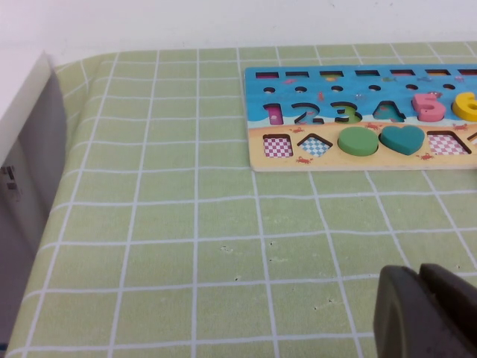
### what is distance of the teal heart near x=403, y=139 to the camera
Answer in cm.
38.8 centimetres

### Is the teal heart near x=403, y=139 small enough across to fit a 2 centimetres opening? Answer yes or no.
no

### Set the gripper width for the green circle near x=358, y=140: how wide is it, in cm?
3.3 centimetres

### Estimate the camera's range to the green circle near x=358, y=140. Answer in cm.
38.7 centimetres

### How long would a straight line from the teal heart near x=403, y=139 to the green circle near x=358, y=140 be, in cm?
3.9 centimetres

